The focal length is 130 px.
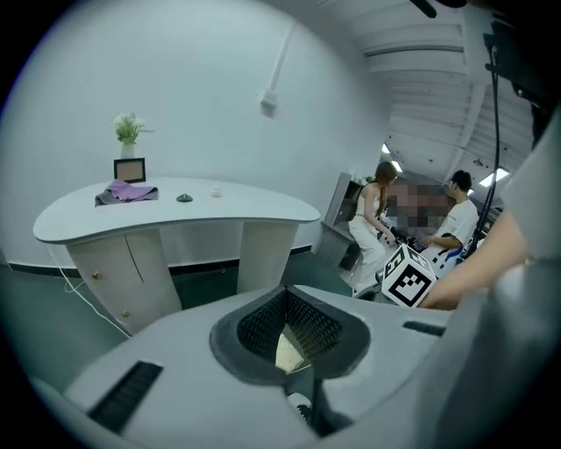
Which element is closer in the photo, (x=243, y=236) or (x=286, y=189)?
(x=243, y=236)

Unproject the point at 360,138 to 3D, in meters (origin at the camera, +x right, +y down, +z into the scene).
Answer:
(0.930, -0.993, 1.283)

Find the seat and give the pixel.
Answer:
(289, 350)

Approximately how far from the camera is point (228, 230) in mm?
959

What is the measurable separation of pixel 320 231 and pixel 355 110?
145.8cm

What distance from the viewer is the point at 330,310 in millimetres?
66

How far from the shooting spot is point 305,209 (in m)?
0.636

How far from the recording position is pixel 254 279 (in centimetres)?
70.3

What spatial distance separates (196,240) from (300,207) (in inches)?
30.17

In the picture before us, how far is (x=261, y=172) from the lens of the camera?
90.0cm

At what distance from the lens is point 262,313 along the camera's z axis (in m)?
0.073

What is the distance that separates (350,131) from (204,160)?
1.404m

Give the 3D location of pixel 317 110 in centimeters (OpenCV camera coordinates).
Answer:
(28.8, -91.8, 86.7)

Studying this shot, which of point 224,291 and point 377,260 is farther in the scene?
point 377,260

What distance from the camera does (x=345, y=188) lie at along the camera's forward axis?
133.6 cm

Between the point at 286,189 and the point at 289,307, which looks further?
the point at 286,189

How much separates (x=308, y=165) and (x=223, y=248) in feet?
3.299

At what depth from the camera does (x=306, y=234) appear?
1514 mm
